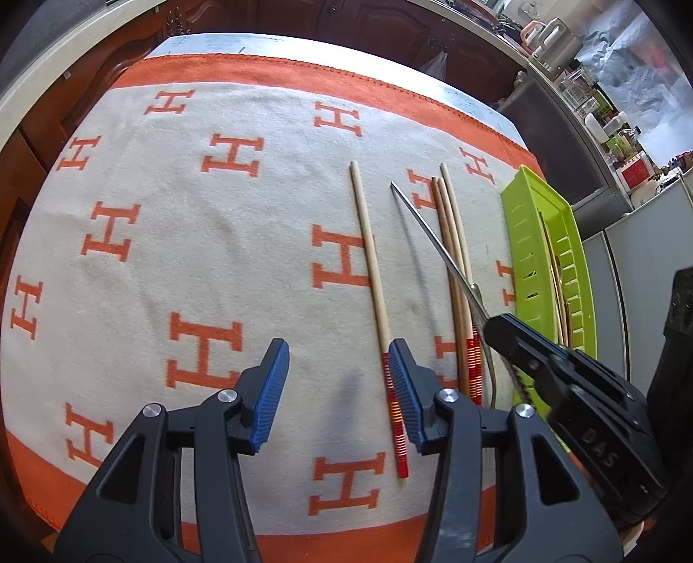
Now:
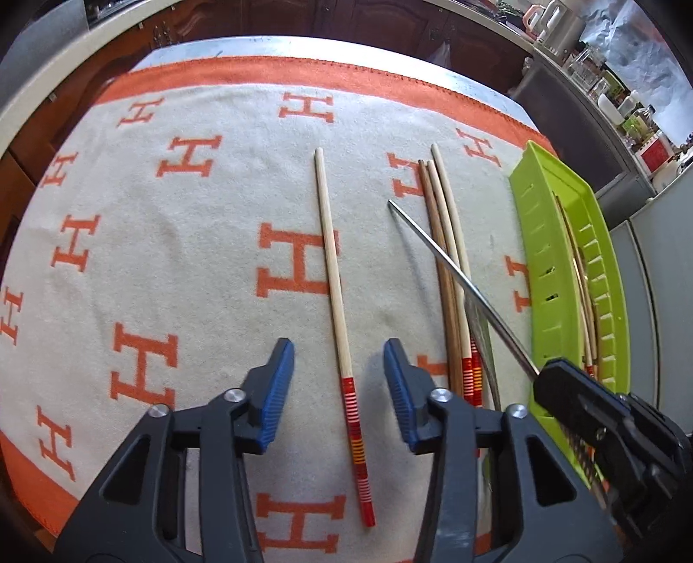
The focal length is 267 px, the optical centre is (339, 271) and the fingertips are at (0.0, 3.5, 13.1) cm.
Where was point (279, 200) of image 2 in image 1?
[325, 205]
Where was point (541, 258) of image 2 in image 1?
[525, 264]
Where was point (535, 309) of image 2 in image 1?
[518, 304]
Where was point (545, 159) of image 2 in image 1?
[533, 180]
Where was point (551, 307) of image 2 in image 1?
[531, 303]
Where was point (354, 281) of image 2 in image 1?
[388, 276]
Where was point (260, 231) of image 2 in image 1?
[312, 232]
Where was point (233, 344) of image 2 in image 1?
[295, 328]
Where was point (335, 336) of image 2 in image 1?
[376, 319]
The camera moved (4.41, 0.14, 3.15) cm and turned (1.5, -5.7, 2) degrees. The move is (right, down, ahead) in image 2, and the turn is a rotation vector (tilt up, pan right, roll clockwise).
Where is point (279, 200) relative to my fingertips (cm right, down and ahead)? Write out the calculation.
Match in image 1: (325, 205)
Lens distortion: small
Corrected for the turn = (325, 205) rotated by (-1.5, 5.7, -2) degrees = (349, 212)
Parallax in x = 349 - 279 = 70 px
Pixels from centre = 349 - 339 = 10 px
Depth = (focal length * move right - pixels from centre * move ahead) / parallax = (267 * 4.41 - 10 * 3.15) / 70 = (1177.47 - 31.5) / 70 = 1145.97 / 70 = 16.4 cm
Right of the camera ~ -3.8 cm
Down from the camera ~ -4.6 cm
Offset = (right, down, depth) - fingertips = (-3.8, -4.6, 16.4) - (0.0, 3.5, 13.1) = (-3.8, -8.1, 3.3) cm
Between the fingers? no
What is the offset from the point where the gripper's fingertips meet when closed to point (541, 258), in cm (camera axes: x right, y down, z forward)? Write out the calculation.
Match in image 1: (525, 264)
Lens distortion: too large to triangulate
Depth ~ 16.1 cm
Right of the camera ~ 15.5 cm
Down from the camera ~ -1.0 cm
Offset = (right, down, depth) - fingertips = (15.5, -1.0, 16.1) - (0.0, 3.5, 13.1) = (15.5, -4.5, 3.0) cm
Between the fingers? no
